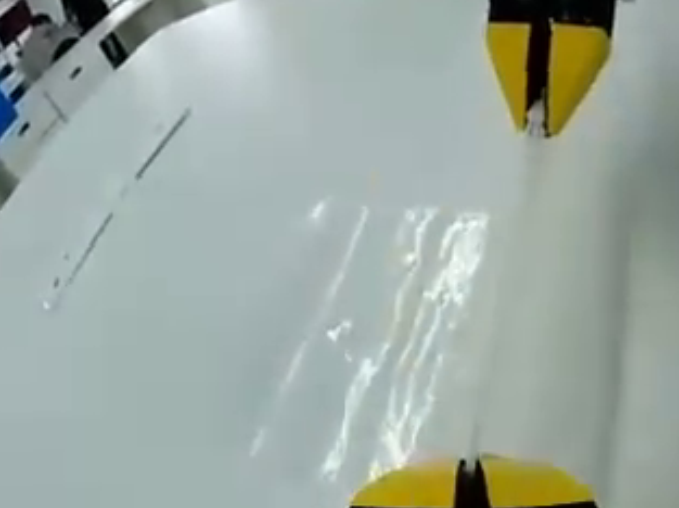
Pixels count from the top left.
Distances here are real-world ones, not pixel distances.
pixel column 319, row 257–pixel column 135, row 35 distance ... 350.7 centimetres
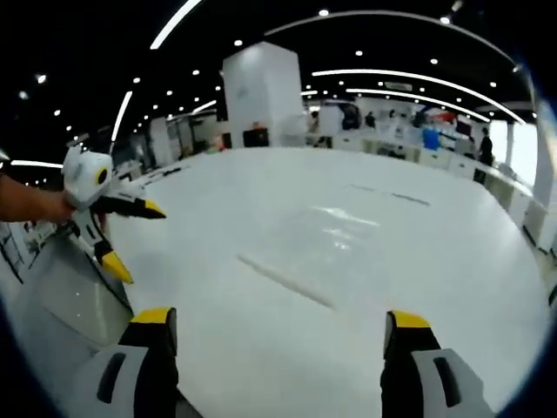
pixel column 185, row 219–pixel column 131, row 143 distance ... 542.5 centimetres
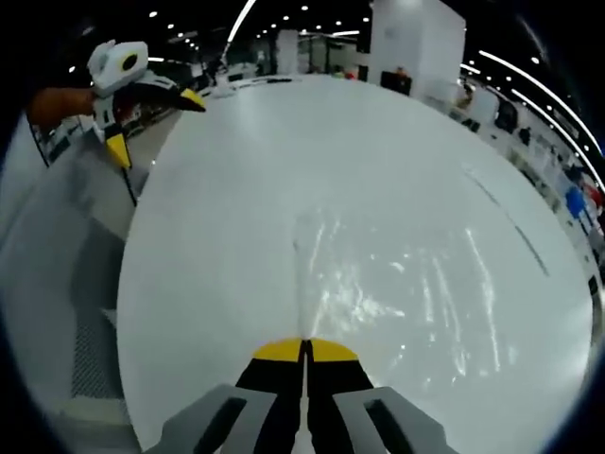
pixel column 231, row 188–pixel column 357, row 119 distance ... 36.5 centimetres
